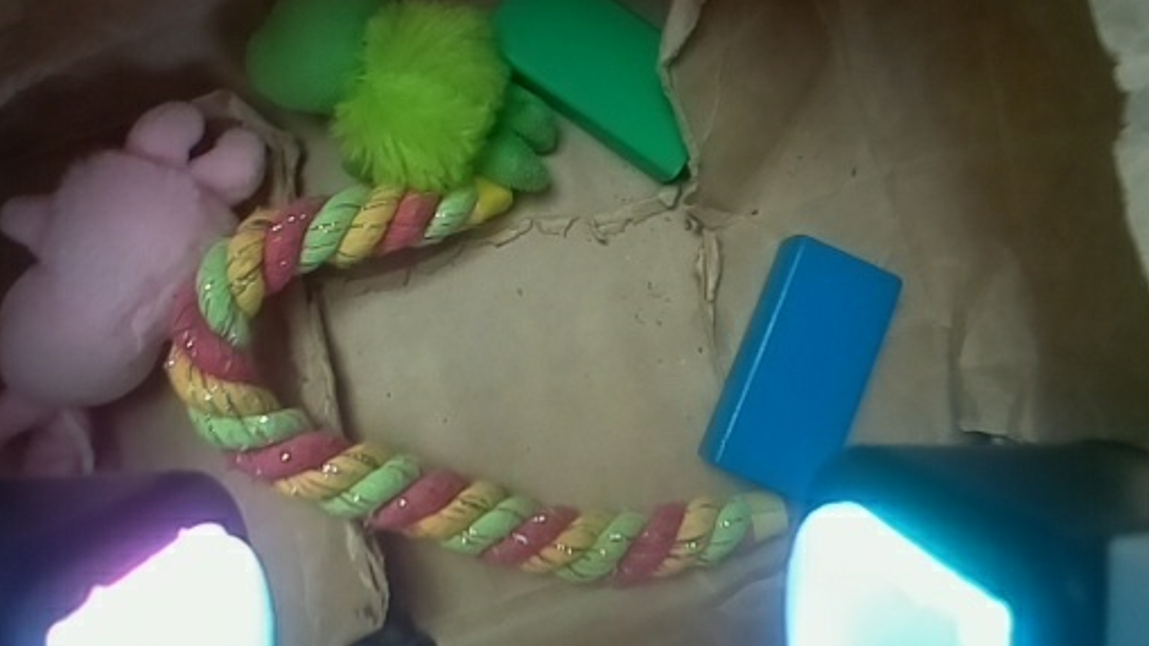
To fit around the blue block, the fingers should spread 3 cm.
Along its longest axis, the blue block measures 6 cm.
